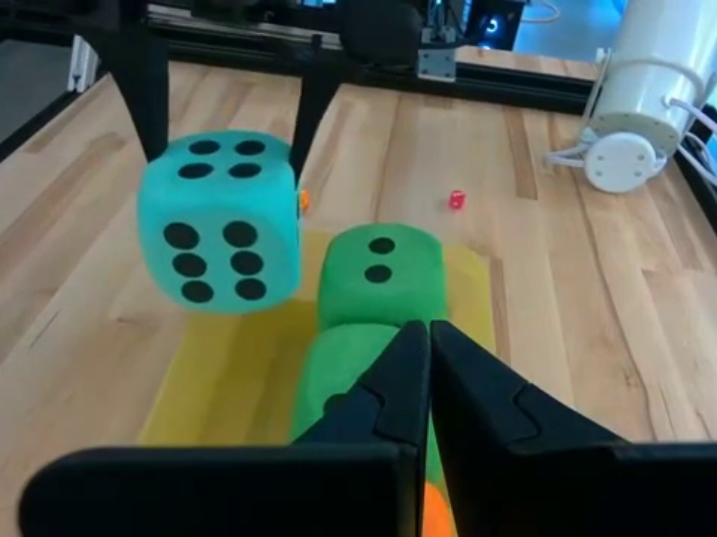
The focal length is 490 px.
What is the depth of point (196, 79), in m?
0.63
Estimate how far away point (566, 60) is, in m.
0.75
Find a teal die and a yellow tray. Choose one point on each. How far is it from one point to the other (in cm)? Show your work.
Teal die: at (217, 193), depth ≈ 23.5 cm
Yellow tray: at (226, 394), depth ≈ 32.8 cm
Difference in the image plane ≈ 12.3 cm
Depth difference = 32.8 − 23.5 = 9.3 cm
Straight-line distance = √(difference in the image plane² + depth difference²) = √(12.3² + 9.3²) = 15.4 cm
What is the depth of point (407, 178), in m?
0.52
